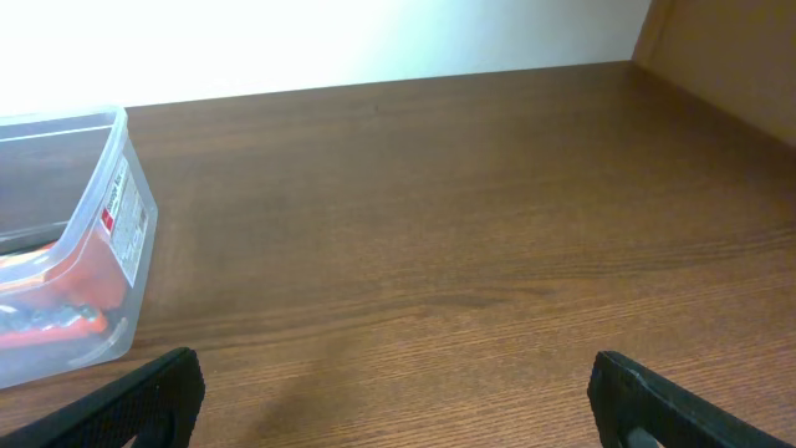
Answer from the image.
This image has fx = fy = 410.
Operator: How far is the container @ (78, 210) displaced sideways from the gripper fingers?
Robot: Left 0.173 m
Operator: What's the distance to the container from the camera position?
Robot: 0.219 m
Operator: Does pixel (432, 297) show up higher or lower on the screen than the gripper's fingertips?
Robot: Higher
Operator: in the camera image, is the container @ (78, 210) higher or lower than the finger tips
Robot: Higher
